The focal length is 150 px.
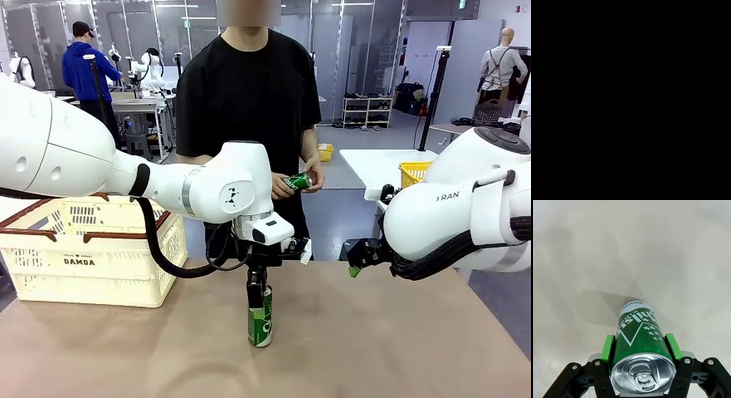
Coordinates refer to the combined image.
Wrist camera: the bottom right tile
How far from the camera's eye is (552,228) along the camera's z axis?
0.186 m

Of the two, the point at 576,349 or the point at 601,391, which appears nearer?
the point at 601,391

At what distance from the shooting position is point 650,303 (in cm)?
22.9

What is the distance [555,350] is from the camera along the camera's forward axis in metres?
0.241

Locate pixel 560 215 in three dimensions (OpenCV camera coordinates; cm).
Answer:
(-10.8, -12.5, 18.1)

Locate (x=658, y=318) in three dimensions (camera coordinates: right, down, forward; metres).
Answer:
(0.043, 0.031, 0.237)

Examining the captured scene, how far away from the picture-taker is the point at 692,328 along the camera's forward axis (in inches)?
9.80

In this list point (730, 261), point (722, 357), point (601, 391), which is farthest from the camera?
point (722, 357)

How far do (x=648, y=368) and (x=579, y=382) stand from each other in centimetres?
5.3

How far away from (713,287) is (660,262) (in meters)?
0.104

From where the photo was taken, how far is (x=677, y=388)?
7.3 cm

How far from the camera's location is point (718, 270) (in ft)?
0.730

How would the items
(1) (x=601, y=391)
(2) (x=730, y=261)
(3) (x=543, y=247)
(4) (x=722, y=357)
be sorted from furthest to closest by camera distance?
(4) (x=722, y=357) > (2) (x=730, y=261) > (3) (x=543, y=247) > (1) (x=601, y=391)

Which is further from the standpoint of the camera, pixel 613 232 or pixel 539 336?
pixel 539 336

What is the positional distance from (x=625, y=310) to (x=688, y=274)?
0.115 metres

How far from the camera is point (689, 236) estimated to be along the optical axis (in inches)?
8.04

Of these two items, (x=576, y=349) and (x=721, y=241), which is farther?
(x=576, y=349)

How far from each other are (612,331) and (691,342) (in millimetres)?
147

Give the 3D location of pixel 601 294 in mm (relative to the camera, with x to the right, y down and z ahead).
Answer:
(-45, -6, 220)

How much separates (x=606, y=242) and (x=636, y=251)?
44 mm

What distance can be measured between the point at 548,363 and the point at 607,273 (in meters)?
0.216

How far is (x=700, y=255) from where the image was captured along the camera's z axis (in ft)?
0.701

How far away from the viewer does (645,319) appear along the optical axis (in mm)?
149
